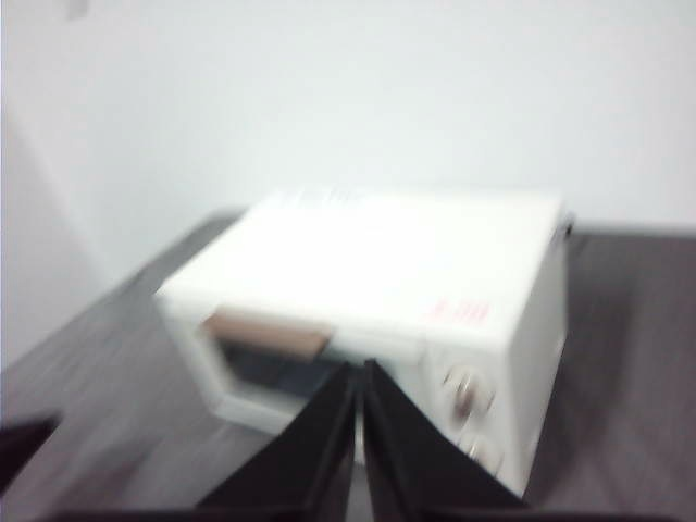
In camera coordinates, the oven seen at <380, 314> has a depth of 15.4 inches.
The range from the camera to the spot at pixel <218, 436> is 23.3 inches.
Depth-wise, the spot at pixel <182, 116> exceeds the spot at pixel <499, 239> by 23.2 inches.
For the spot at pixel <35, 461> versus the spot at pixel <200, 120>, the deeper object is the spot at pixel <200, 120>.
